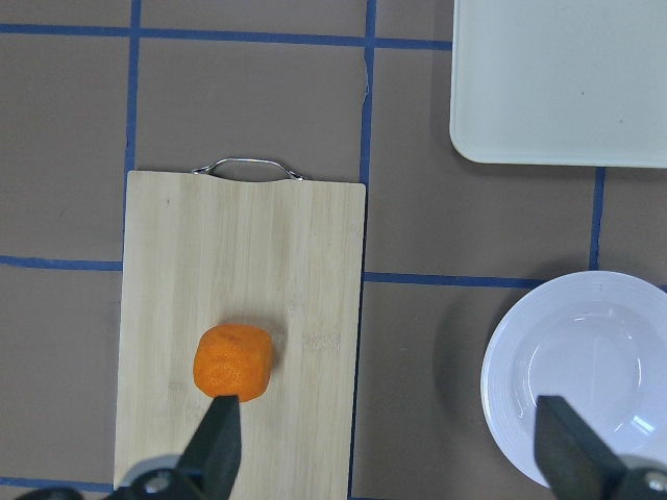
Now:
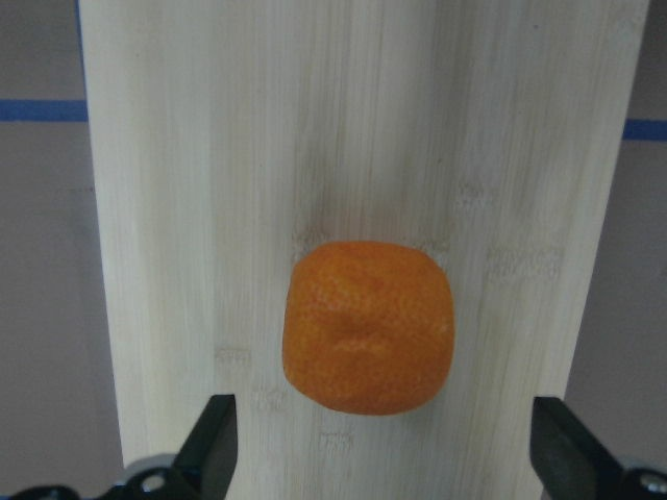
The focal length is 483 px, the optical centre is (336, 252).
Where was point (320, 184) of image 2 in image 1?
[223, 300]
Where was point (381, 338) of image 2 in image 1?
[231, 360]
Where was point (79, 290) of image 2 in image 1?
[105, 351]
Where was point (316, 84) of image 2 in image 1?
[222, 257]
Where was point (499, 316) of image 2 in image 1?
[312, 367]
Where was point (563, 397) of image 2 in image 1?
[351, 416]
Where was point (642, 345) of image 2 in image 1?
[393, 388]
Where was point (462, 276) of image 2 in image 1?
[291, 346]
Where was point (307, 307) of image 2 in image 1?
[203, 349]
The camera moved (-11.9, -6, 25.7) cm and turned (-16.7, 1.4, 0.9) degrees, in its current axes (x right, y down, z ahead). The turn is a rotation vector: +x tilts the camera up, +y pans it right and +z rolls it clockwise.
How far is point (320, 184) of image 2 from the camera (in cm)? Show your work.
Same point in image 1: (223, 300)
Lens distortion: small
Corrected for the turn = (223, 300) rotated by (16.7, -1.4, -0.9) degrees = (208, 160)
Shift in x = 208 − 320 = -112 px
Pixels from centre = 208 − 336 = -128 px
Depth = (focal length × move right − pixels from centre × move ahead) ÷ shift = (483 × (-11.9) − (-128) × 25.7) ÷ (-112) = (-5747.7 − (-3289.6)) ÷ (-112) = -2458.1 ÷ (-112) = 21.9 cm
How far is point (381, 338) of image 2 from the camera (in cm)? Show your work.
Same point in image 1: (231, 360)
Lens distortion: small
Corrected for the turn = (231, 360) rotated by (16.7, -1.4, -0.9) degrees = (222, 219)
Shift in x = 222 − 381 = -159 px
Pixels from centre = 222 − 336 = -114 px
Depth = (focal length × move right − pixels from centre × move ahead) ÷ shift = (483 × (-11.9) − (-114) × 25.7) ÷ (-159) = (-5747.7 − (-2929.8)) ÷ (-159) = -2817.9 ÷ (-159) = 17.7 cm
